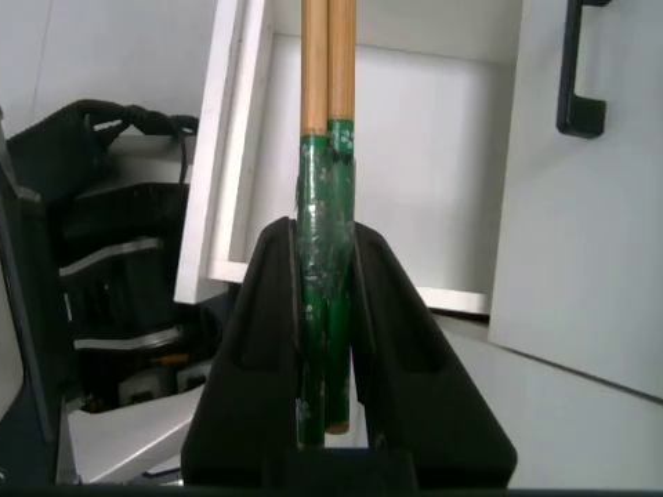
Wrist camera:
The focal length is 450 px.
### the camera and the point at x=369, y=196 less than 30 inches apart?
Yep

### Compute the norm of the vector from the point at x=289, y=191 to the point at x=369, y=196. Reply in plain English.
I'd say 3.8 inches.

### Need depth of the point at x=289, y=191 from the camera. Reply in plain English.
21.3 inches.

### I'm trying to figure out how much farther back the point at x=142, y=383 is than the point at x=410, y=82. Any idea? Reply in plain English.
About 7.0 inches.

